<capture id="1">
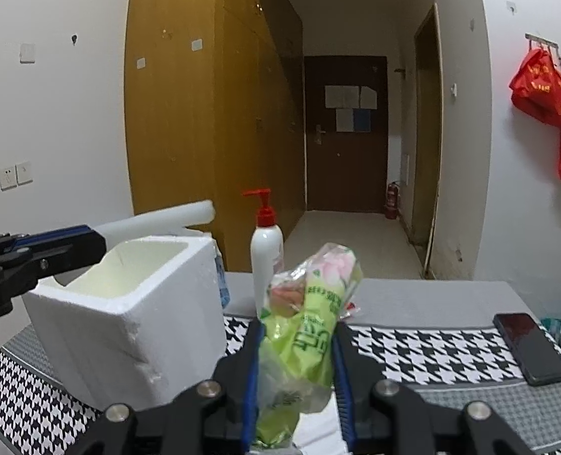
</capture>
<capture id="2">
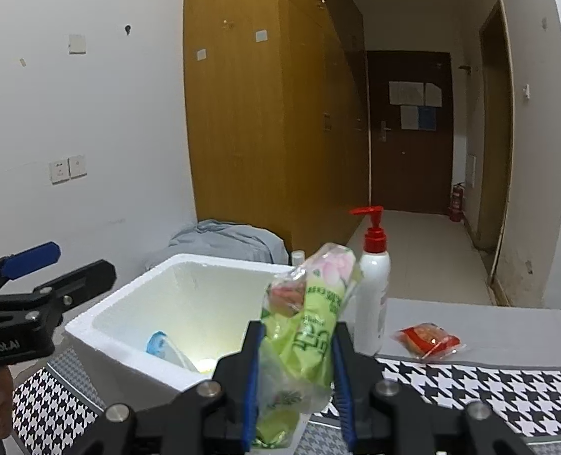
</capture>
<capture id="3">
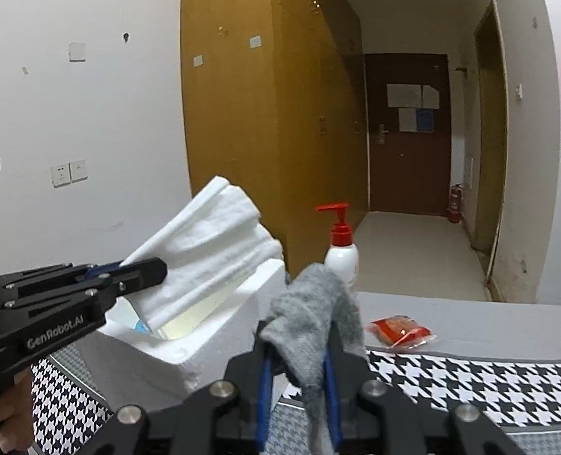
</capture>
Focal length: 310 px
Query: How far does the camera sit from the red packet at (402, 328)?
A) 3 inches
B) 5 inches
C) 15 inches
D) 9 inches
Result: C
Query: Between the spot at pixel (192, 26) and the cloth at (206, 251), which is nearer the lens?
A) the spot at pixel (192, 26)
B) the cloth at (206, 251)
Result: B
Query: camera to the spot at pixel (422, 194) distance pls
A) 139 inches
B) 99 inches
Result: A
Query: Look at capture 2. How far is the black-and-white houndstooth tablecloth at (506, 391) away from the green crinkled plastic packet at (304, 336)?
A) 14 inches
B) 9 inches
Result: A
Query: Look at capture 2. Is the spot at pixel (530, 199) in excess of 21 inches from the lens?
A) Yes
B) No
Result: A
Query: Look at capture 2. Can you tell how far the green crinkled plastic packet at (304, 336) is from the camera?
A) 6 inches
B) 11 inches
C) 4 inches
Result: C
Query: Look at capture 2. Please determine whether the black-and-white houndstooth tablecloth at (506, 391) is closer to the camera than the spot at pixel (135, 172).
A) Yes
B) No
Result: A
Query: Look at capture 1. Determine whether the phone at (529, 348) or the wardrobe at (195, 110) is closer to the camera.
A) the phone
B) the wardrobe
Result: A
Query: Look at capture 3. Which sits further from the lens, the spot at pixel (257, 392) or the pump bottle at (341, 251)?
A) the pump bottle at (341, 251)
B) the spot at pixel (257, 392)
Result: A
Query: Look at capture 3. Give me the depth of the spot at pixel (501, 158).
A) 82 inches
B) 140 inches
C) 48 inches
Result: A
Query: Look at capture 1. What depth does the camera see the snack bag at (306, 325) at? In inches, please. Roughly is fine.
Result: 4 inches
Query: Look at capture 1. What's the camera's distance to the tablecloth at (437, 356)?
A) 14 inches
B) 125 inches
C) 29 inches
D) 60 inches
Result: A
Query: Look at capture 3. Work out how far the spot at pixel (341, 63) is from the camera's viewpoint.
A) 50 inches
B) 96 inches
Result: B
